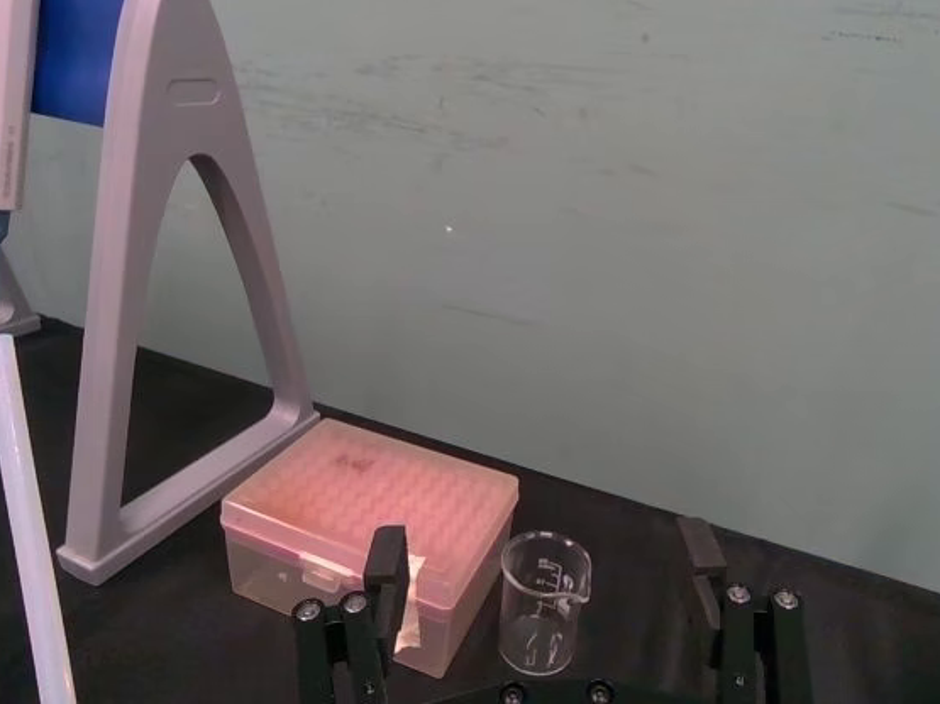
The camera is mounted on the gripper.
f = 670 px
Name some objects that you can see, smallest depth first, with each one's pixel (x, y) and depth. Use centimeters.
1. pink pipette tip box: [304, 525], 28.8 cm
2. small glass beaker: [546, 574], 30.1 cm

